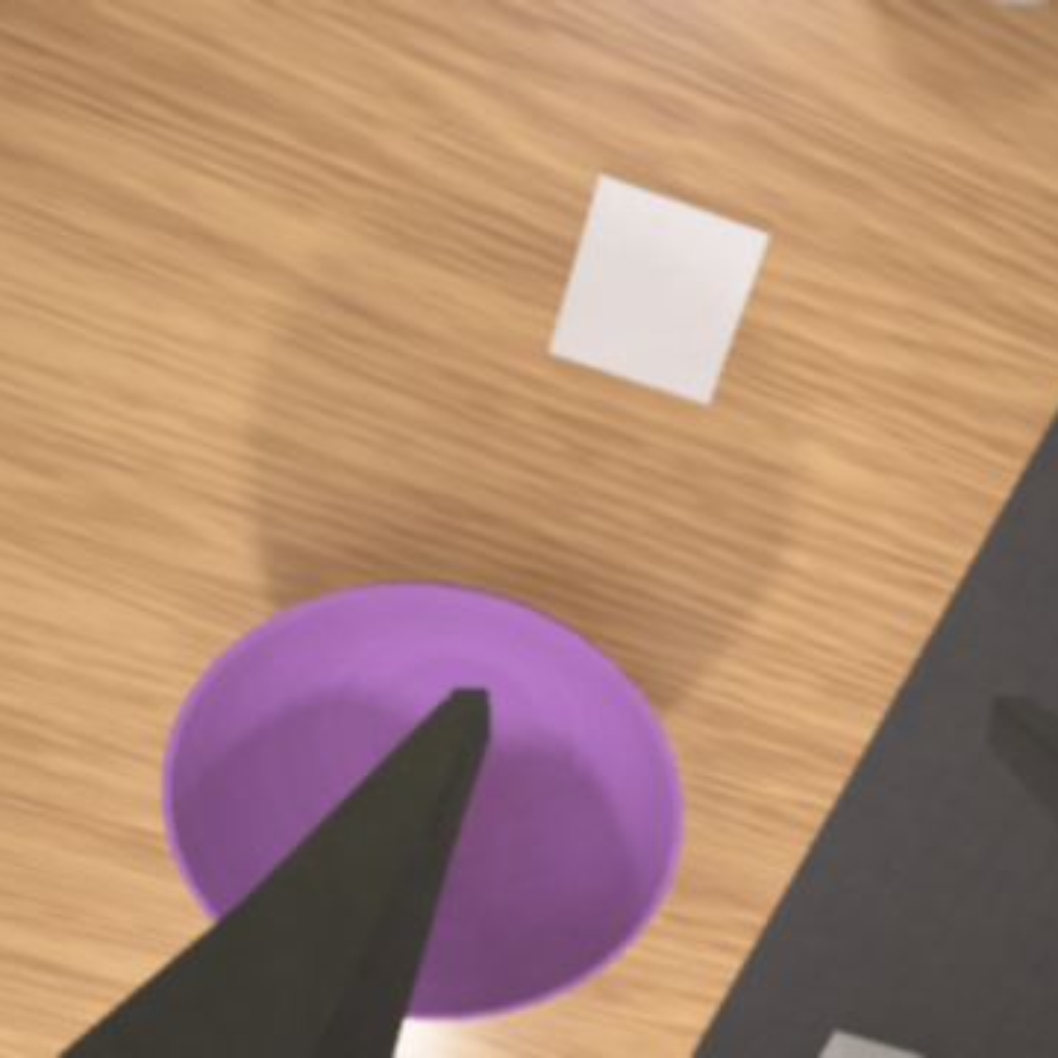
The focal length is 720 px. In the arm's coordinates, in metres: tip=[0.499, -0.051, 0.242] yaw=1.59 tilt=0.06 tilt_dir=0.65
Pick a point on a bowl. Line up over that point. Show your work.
Bowl: pixel (536, 809)
Where the gripper would land: (657, 491)
Error right in the picture ≈ -0.049 m
Error up in the picture ≈ -0.135 m
Picture right, in the arm's axes = (cos(yaw), sin(yaw)) = (cos(1.59), sin(1.59)) = (-0.019, 1.000)
Picture up, in the arm's axes = (-sin(yaw), cos(yaw)) = (-1.000, -0.019)
Move = error right × picture right + error up × picture up = -0.049 × (-0.019, 1.000) + (-0.135) × (-1.000, -0.019) = (0.136, -0.046) m
New position = tip + move = (0.499, -0.051) + (0.136, -0.046) = (0.635, -0.097) m
Length of the move = √(0.136² + (-0.046)²) = 0.144 m
Lined up to begin with (within 0.02 m)? 0.144 ≥ 0.02, so no
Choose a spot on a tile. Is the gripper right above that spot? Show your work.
Tile: pixel (656, 289)
Where the gripper would land: (657, 491)
Error right in the picture ≈ -0.003 m
Error up in the picture ≈ 0.071 m
Picture right, in the arm's axes = (cos(yaw), sin(yaw)) = (cos(1.59), sin(1.59)) = (-0.019, 1.000)
Picture up, in the arm's axes = (-sin(yaw), cos(yaw)) = (-1.000, -0.019)
Move = error right × picture right + error up × picture up = -0.003 × (-0.019, 1.000) + 0.071 × (-1.000, -0.019) = (-0.071, -0.004) m
New position = tip + move = (0.499, -0.051) + (-0.071, -0.004) = (0.428, -0.055) m
Length of the move = √((-0.071)² + (-0.004)²) = 0.071 m
Lined up (within 0.02 m)? 0.071 ≥ 0.02, so no
